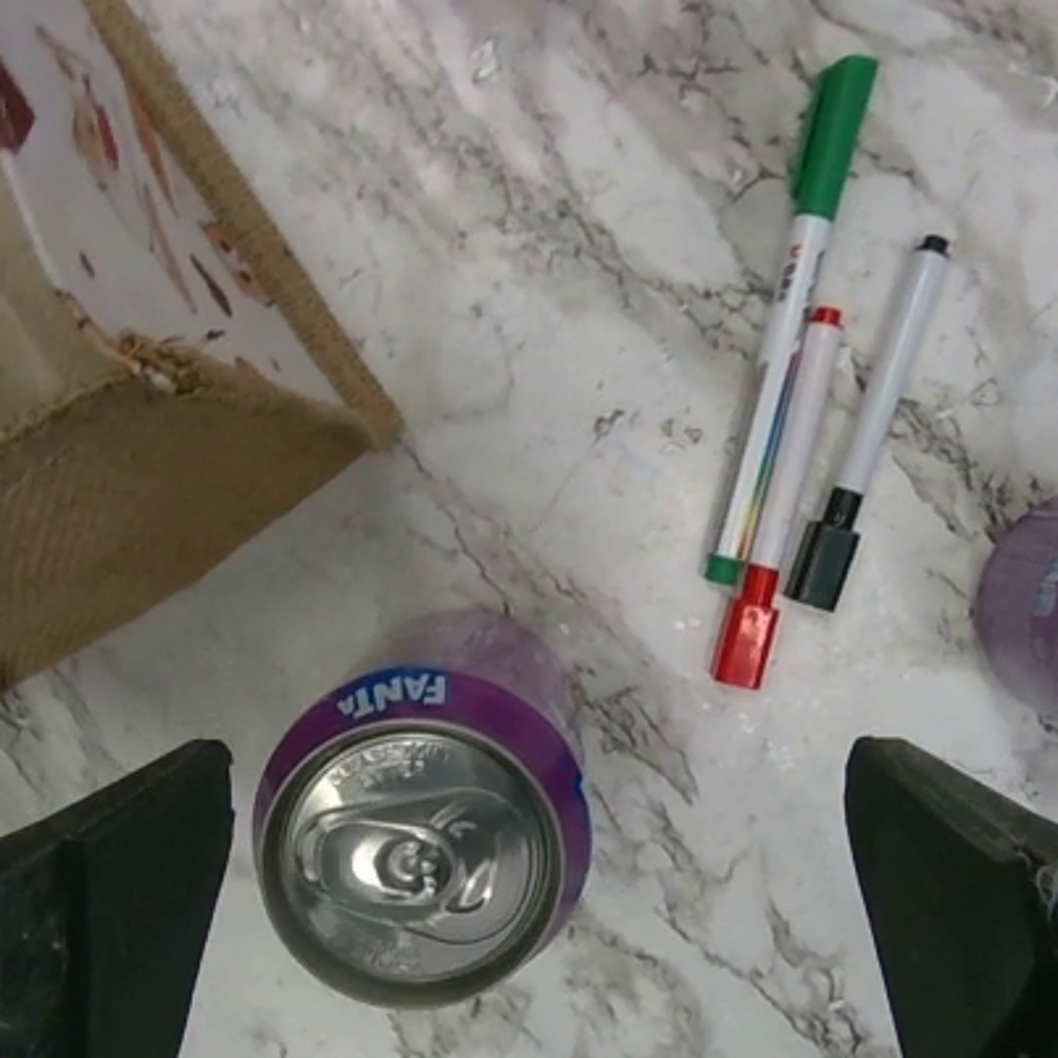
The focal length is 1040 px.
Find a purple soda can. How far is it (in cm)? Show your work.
Pixel: (419, 809)
Opposite edges: (257, 837), (580, 789)
Size in pixels = sqrt((580 - 257)**2 + (837 - 789)**2) = 327 px
Actual size ~ 5.8 cm
Distance from the camera = focal length * actual size / size in pixels = 1040 * 5.8 / 327 = 18.4 cm
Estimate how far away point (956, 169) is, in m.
0.279
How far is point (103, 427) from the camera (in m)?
0.148
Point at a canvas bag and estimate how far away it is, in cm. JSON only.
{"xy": [69, 451], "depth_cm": 14.9}
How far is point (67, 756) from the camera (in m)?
0.293
